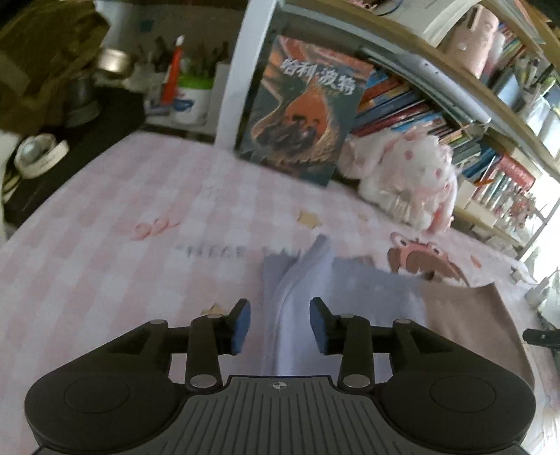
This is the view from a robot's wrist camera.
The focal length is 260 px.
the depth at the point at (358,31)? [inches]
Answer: 15.6 in.
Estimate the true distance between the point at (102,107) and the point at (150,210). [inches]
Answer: 10.4 in.
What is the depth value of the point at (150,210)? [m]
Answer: 0.287 m.
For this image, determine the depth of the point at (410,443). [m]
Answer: 0.036 m.
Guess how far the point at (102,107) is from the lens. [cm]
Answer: 34.3 cm.
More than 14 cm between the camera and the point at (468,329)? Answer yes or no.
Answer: Yes.
